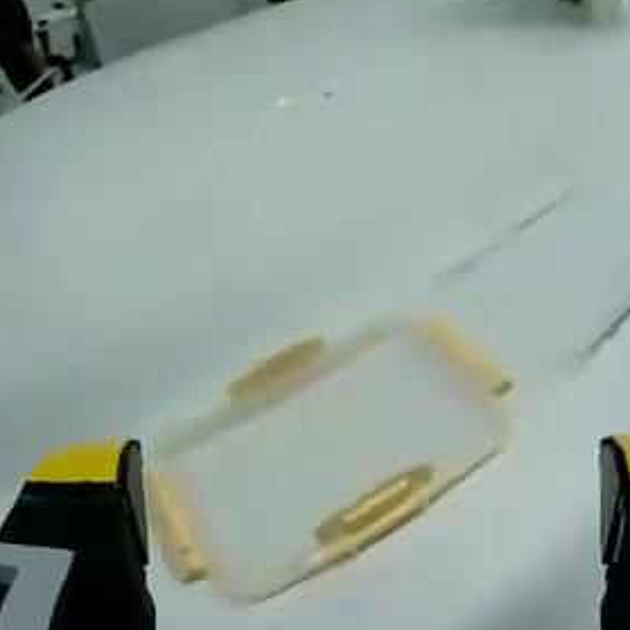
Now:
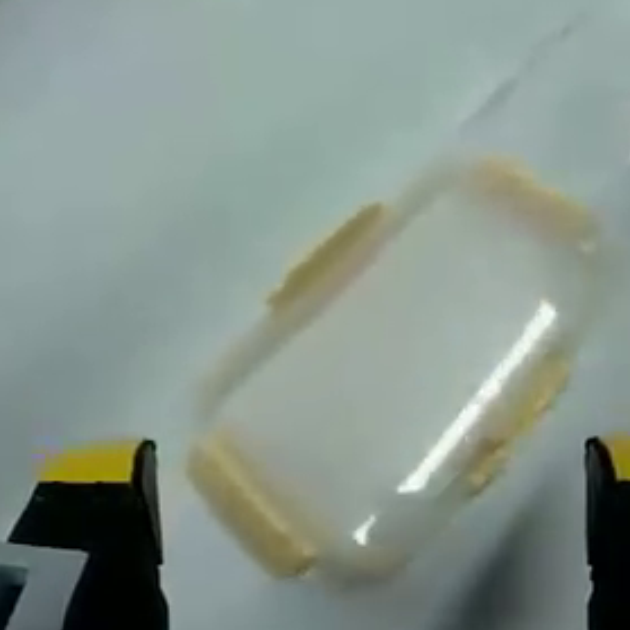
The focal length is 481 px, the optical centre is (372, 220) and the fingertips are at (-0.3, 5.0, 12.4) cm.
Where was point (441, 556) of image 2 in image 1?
[303, 597]
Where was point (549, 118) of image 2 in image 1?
[506, 287]
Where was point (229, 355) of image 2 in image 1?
[194, 420]
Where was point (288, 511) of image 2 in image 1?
[197, 533]
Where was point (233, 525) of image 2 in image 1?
[160, 533]
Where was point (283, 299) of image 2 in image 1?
[241, 390]
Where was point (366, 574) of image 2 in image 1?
[249, 595]
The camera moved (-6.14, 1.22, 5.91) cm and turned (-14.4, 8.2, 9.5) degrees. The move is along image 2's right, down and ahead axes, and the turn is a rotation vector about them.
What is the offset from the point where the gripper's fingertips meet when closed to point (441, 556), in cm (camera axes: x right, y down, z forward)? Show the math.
In image 1: (303, 597)
Lens distortion: too large to triangulate
Depth: about 14.4 cm
Right of the camera: about 2.6 cm
Down from the camera: about 12.4 cm
Offset = (right, down, depth) - fingertips = (2.6, 12.4, 14.4) - (-0.3, 5.0, 12.4) = (2.9, 7.4, 2.0) cm
Is that point where the fingertips would close? no
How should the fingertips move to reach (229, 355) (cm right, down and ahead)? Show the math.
In image 1: (194, 420)
Lens distortion: too large to triangulate
Depth: about 20.1 cm
Right of the camera: about -6.4 cm
Down from the camera: about 6.0 cm
Offset = (right, down, depth) - fingertips = (-6.4, 6.0, 20.1) - (-0.3, 5.0, 12.4) = (-6.1, 1.0, 7.7) cm
Is that point where the fingertips would close? no
